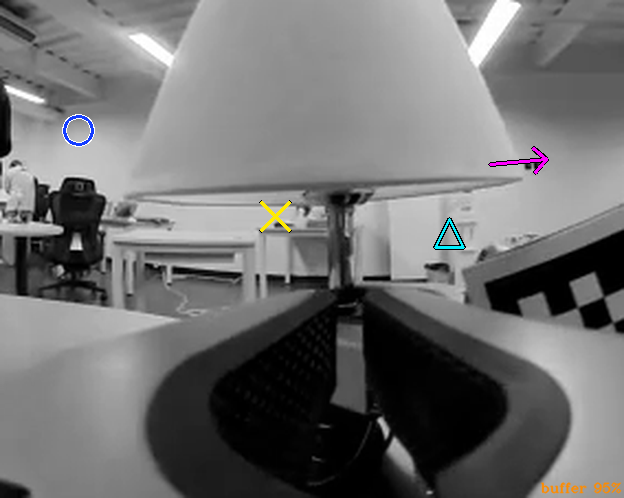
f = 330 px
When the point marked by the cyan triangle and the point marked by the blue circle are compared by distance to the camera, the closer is the point marked by the cyan triangle.
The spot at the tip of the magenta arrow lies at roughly 9.9ft from the camera.
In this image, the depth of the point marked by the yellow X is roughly 12.2ft.
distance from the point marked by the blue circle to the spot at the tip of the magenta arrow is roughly 19.5ft
